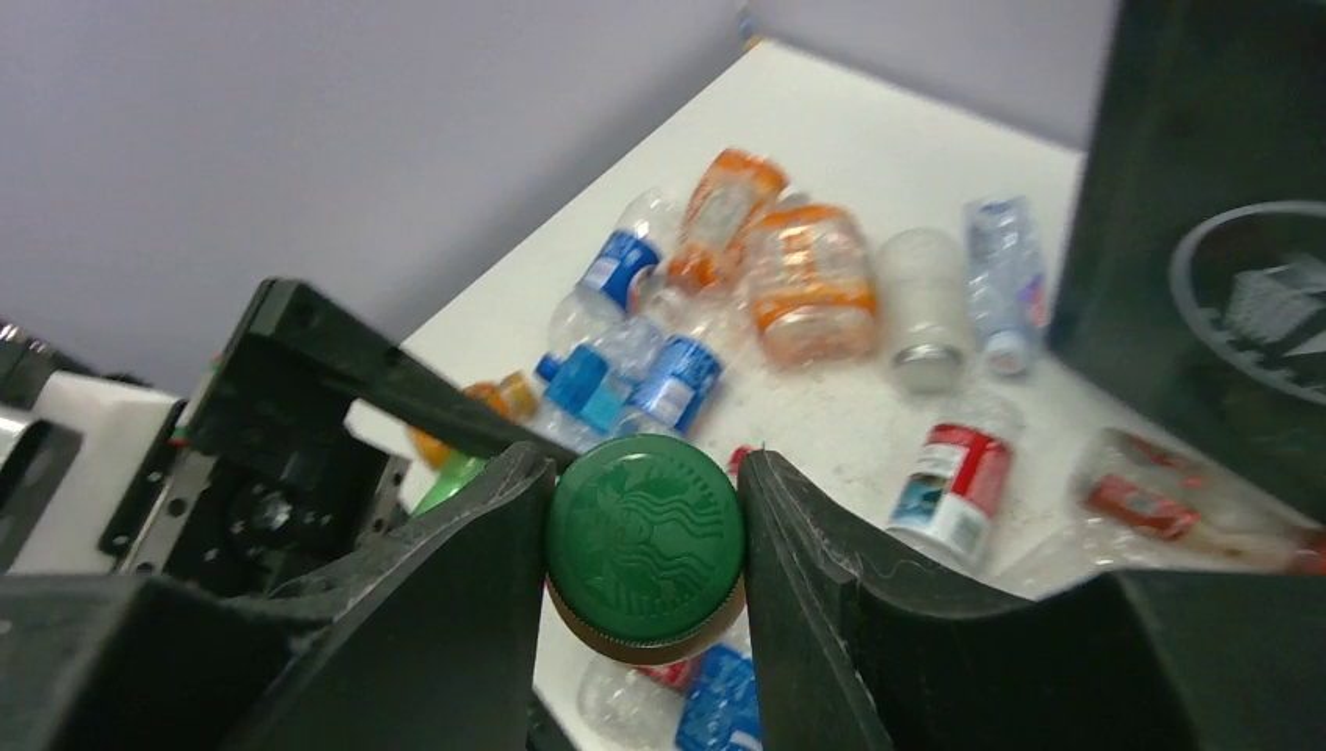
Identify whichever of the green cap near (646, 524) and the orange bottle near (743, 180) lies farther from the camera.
The orange bottle.

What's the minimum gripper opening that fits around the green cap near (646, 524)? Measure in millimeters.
35mm.

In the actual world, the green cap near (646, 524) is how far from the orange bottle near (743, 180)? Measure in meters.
0.637m.

